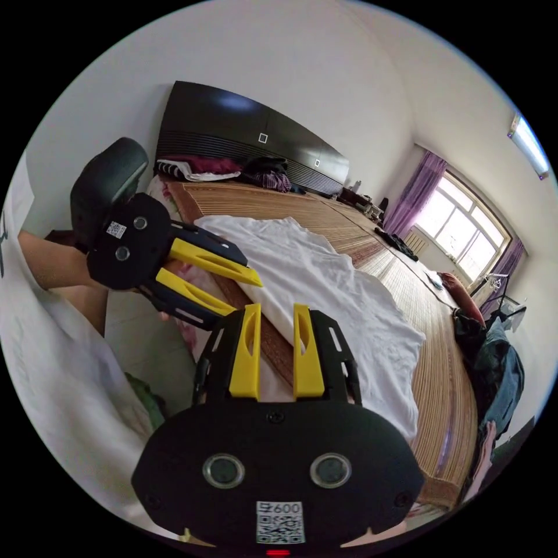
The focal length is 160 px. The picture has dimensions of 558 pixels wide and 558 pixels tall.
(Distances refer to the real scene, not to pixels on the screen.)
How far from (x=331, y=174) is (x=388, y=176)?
276.7 centimetres

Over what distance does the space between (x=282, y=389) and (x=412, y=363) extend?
1.363ft

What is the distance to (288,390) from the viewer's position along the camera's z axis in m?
0.25

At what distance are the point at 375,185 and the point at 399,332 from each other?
440.9cm

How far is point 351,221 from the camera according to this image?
1357mm

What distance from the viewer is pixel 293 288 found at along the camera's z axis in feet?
1.38

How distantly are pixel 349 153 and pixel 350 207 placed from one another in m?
1.05

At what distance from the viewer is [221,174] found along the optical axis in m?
0.90

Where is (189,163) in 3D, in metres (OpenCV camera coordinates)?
(-0.503, -0.714, 0.729)

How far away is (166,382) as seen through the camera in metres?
0.77

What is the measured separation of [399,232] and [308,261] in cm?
519.5

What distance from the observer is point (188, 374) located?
85.8 centimetres

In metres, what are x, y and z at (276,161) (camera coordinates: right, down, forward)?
(0.008, -1.101, 1.228)

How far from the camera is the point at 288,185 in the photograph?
1270 millimetres

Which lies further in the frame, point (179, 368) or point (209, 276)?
point (179, 368)

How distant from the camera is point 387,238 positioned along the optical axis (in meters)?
1.49

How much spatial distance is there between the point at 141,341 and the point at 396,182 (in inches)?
247.47

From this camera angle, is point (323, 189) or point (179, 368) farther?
point (323, 189)

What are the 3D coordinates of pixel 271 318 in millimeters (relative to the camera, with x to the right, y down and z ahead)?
(-8, 66, 327)

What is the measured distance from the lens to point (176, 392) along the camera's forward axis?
75.9cm

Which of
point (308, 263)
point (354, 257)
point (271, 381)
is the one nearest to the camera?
point (271, 381)

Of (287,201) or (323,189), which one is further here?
(323,189)

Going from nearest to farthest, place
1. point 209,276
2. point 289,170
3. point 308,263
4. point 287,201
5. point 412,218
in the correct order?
1. point 209,276
2. point 308,263
3. point 287,201
4. point 289,170
5. point 412,218
